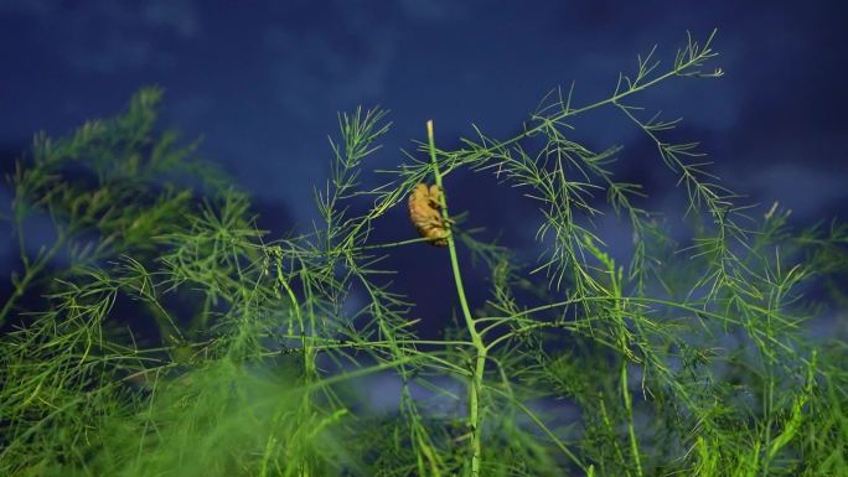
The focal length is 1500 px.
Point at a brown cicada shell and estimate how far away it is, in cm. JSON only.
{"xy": [428, 214], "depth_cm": 66.5}
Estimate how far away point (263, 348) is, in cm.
68.0
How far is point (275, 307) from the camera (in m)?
0.691
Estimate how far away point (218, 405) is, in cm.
65.0
